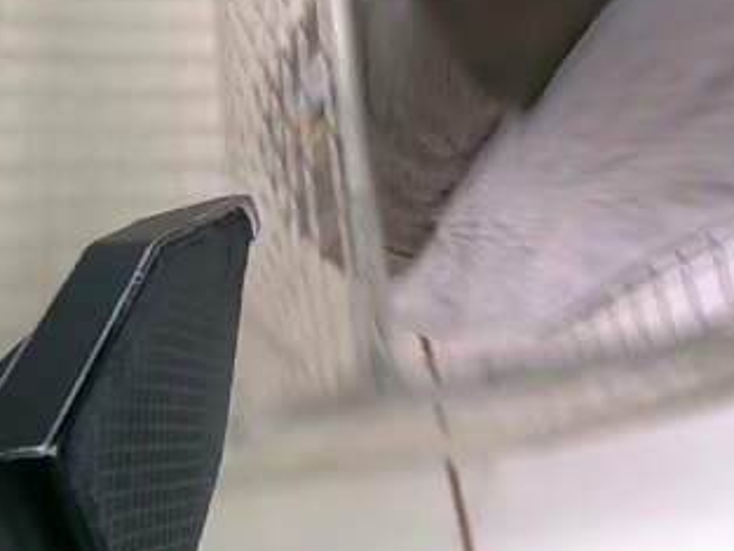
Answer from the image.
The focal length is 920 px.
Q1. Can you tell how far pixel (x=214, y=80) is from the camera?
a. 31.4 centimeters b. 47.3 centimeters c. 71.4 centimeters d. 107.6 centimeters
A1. a

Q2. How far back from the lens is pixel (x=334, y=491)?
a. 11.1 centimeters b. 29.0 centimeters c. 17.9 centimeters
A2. b

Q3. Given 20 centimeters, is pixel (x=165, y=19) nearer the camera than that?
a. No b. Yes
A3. a

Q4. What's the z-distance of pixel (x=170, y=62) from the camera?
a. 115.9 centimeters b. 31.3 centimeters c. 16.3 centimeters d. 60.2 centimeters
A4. b

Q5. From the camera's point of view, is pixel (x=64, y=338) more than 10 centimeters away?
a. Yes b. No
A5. b

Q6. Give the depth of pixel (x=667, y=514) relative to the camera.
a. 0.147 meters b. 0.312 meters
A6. b

